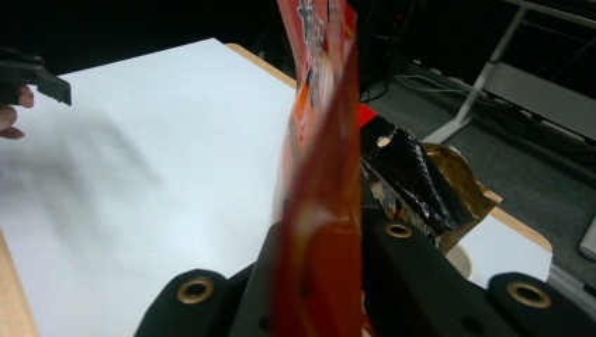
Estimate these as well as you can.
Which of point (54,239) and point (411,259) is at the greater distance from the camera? point (54,239)
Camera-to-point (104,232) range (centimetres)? 36.3 centimetres
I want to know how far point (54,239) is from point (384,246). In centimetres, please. 41.7 centimetres
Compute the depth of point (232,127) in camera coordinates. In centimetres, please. 52.7 centimetres
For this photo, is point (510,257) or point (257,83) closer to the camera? point (510,257)
